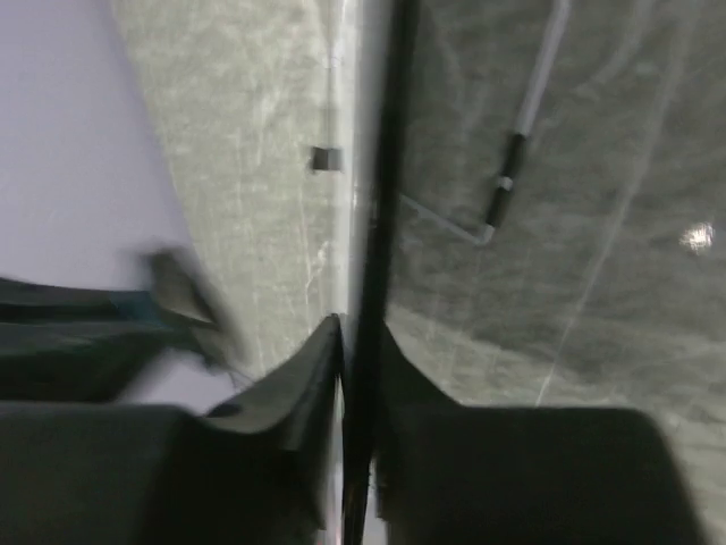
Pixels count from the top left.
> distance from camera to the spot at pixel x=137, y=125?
around 71.9 centimetres
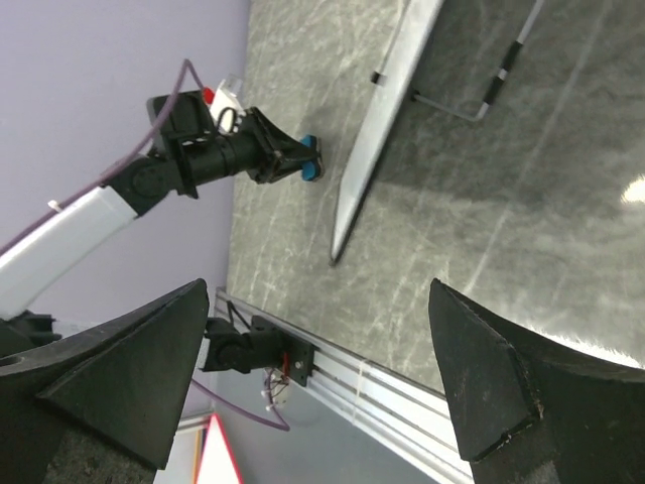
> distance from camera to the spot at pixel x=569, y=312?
around 33.6 centimetres
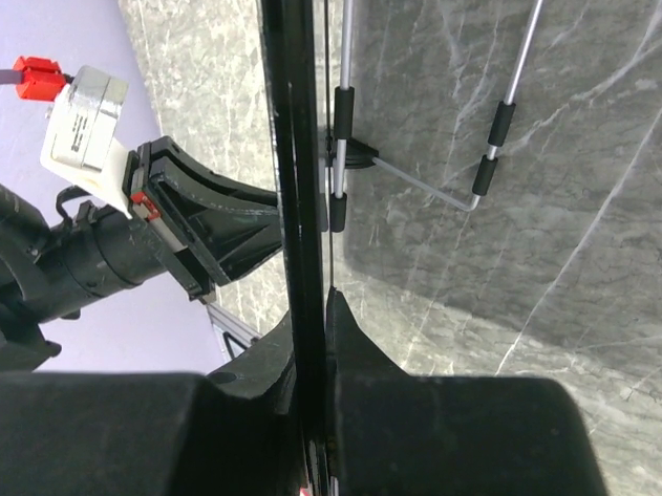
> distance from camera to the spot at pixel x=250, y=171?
around 53.2 centimetres
